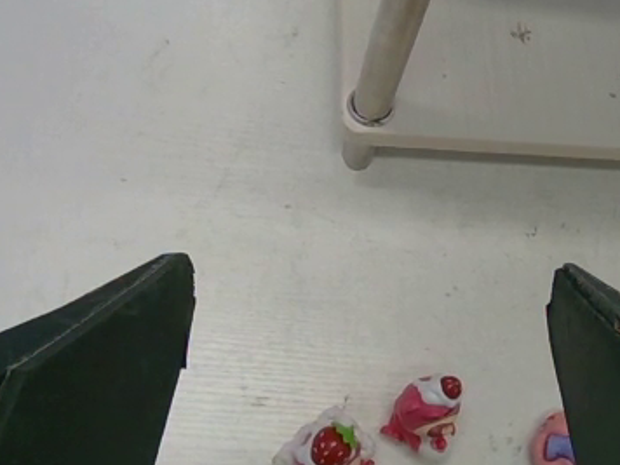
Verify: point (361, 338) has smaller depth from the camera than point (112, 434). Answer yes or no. no
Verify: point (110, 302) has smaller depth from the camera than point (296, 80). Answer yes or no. yes
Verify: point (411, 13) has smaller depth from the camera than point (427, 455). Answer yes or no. yes
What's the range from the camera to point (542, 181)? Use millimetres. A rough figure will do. 498 millimetres
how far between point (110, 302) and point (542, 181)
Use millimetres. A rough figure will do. 436 millimetres
